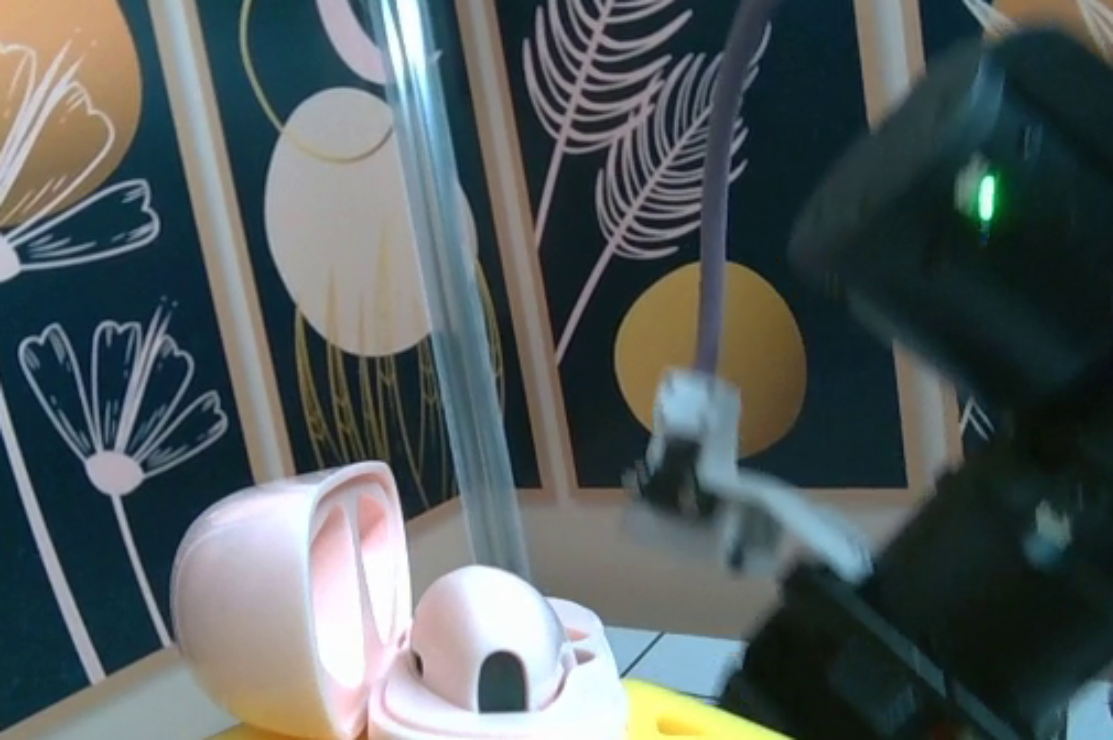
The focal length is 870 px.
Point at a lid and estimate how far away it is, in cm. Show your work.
Pixel: (289, 582)
Edge pixels: (279, 481), (307, 737)
Span in the image = √((307 - 279)² + (737 - 481)²) = 258 px
True span ≈ 2.1 cm
Depth = focal length × true span / span in the image = 870 × 2.1 / 258 = 7.1 cm
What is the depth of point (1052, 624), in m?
0.195
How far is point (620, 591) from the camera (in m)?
0.876
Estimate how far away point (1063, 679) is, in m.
0.196
